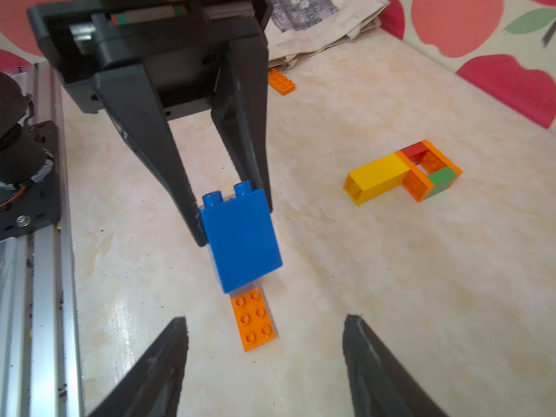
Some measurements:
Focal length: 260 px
### Answer true or false: the orange brick at <250, 307> is to the right of the green brick at <444, 177>.
False.

### Which side of the green brick at <444, 177>, left or right, should a spoon go if it must sit between the green brick at <444, 177> and the orange brick at <250, 307> in the picture?
Left.

### If a depth map placed the green brick at <444, 177> at the distance where the blue plastic lego brick at <239, 230> really is, would the mapped distance for the green brick at <444, 177> be too low or too high?
Too low.

